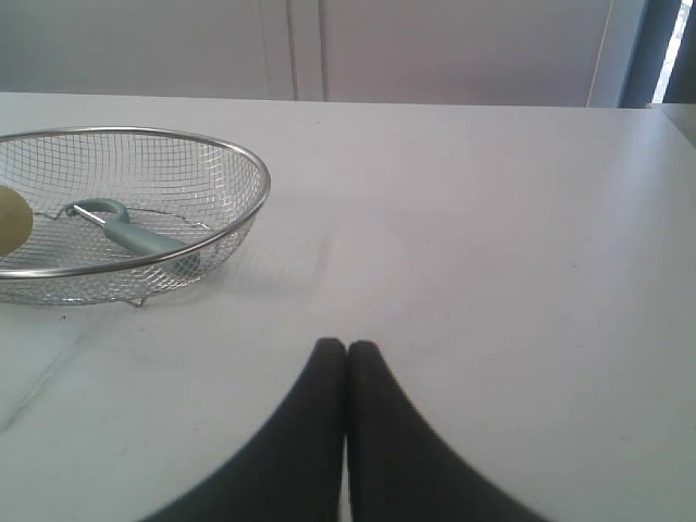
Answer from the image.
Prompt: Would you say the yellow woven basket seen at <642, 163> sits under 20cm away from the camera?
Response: I'd need a view that shows the yellow woven basket, and this one doesn't.

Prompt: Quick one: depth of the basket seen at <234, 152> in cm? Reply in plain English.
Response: The basket seen at <234, 152> appears at a camera distance of 44.3cm.

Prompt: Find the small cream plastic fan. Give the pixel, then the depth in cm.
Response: I can't find the small cream plastic fan in this picture.

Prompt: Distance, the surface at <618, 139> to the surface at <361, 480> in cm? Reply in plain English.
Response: The estimated distance from the surface at <361, 480> to the surface at <618, 139> is 60.0cm.

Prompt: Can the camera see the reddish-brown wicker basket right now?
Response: no

